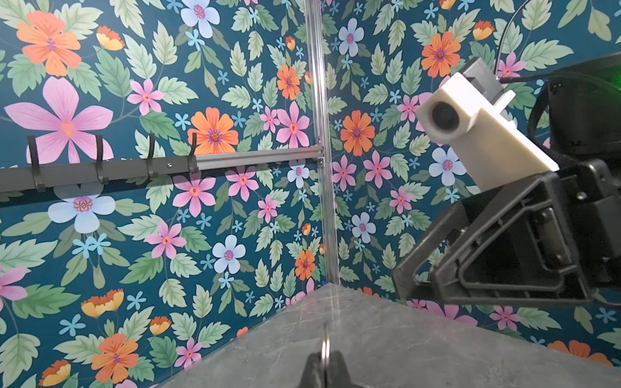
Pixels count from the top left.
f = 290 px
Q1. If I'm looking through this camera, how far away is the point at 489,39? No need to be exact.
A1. 586 mm.

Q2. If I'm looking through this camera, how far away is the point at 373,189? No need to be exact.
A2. 834 mm.

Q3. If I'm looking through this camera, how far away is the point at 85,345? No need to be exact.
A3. 517 mm.

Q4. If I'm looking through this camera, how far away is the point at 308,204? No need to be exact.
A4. 903 mm.

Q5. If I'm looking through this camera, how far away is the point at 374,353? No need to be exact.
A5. 572 mm.

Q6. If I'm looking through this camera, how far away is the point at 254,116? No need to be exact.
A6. 756 mm.

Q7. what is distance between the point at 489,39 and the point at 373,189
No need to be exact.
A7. 423 mm.

